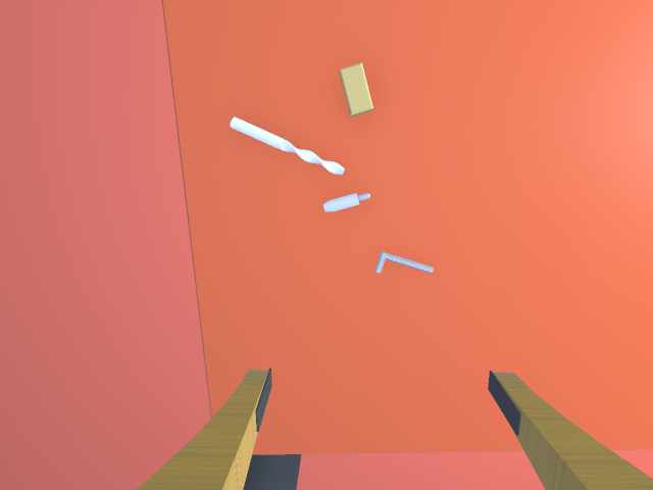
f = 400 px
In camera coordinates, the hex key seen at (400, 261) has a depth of 14.8 inches.
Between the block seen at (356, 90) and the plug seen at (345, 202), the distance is 3.8 inches.
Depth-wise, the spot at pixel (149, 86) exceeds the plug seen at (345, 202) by 28.7 inches.
